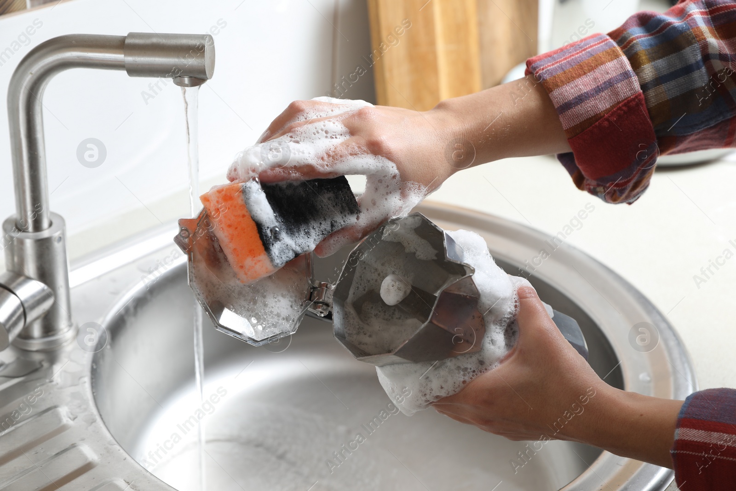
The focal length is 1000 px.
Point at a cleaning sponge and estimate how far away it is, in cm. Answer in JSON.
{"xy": [277, 221], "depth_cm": 60.4}
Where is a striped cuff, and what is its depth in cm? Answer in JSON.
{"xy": [600, 118], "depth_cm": 74.8}
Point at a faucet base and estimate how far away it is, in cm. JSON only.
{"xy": [46, 341], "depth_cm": 76.2}
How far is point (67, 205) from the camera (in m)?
0.890
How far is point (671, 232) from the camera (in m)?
1.005
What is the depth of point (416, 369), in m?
0.648
